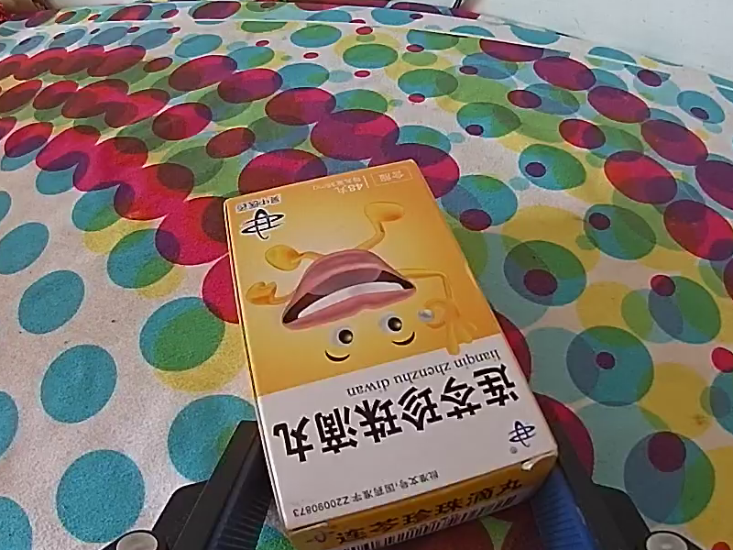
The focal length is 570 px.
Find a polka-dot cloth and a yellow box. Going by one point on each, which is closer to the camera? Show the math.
Polka-dot cloth: pixel (13, 357), depth ≈ 13.8 cm
Yellow box: pixel (399, 411), depth ≈ 10.0 cm
Depths: 10.0 < 13.8
Answer: yellow box
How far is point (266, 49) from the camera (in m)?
0.24
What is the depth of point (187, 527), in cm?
8.1
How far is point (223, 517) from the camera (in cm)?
8.5
